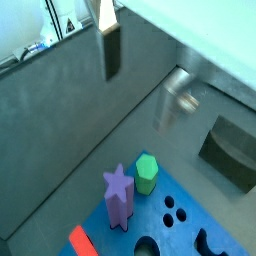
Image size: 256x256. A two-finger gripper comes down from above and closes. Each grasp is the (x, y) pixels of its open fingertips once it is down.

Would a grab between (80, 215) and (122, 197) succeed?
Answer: No

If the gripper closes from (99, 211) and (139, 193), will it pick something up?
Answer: Yes

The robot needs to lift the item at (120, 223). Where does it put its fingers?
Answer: [[97, 227], [136, 177]]

